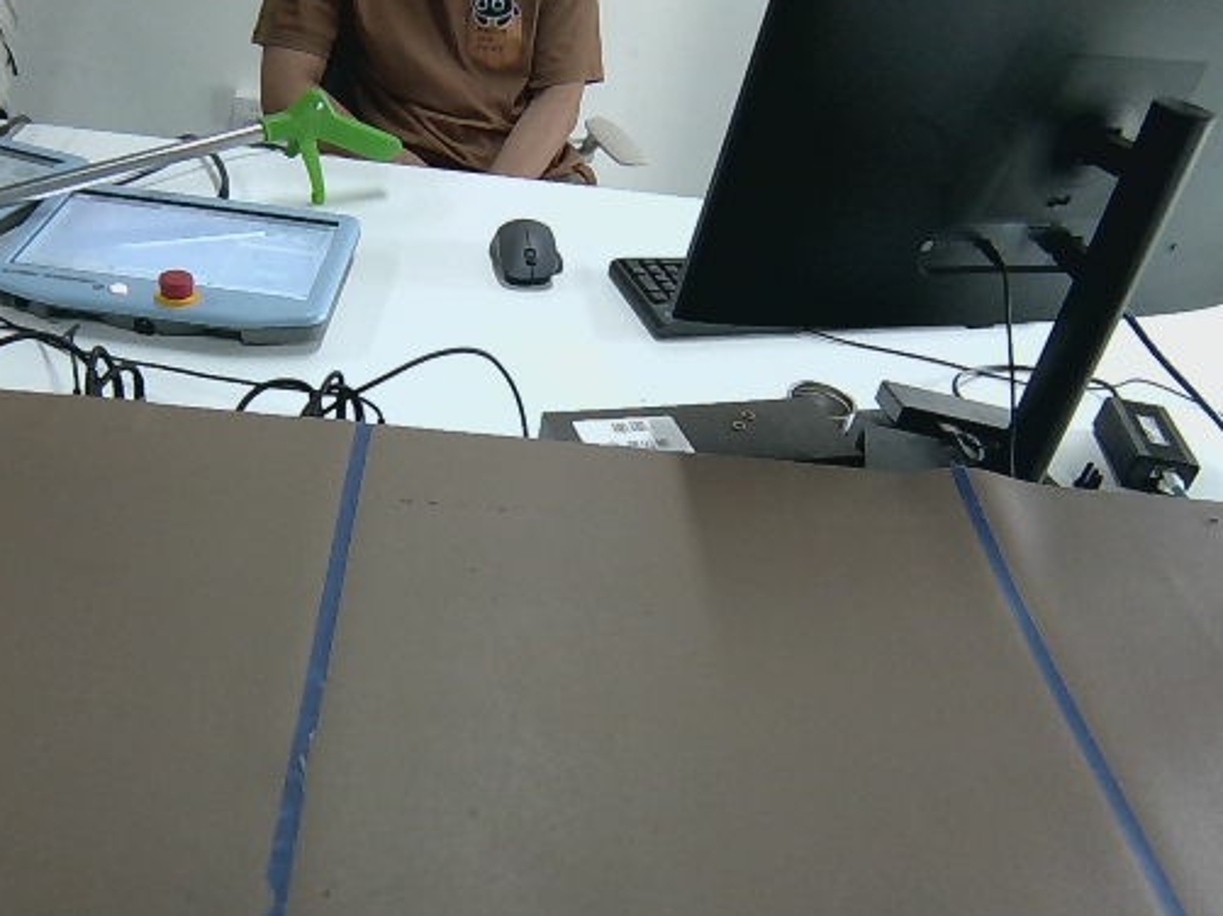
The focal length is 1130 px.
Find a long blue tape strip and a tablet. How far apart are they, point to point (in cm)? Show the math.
Long blue tape strip: pixel (1075, 719), depth ≈ 60.2 cm
Tablet: pixel (144, 261), depth ≈ 100.5 cm
Gap in the image plane ≈ 71.6 cm
Depth gap = 100.5 - 60.2 = 40.3 cm
Straight-line distance = √(gap in the image plane² + depth gap²) = √(71.6² + 40.3²) = 82.2 cm
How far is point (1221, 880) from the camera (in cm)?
53.0
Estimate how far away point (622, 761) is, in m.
0.541
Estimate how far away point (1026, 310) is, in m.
0.881
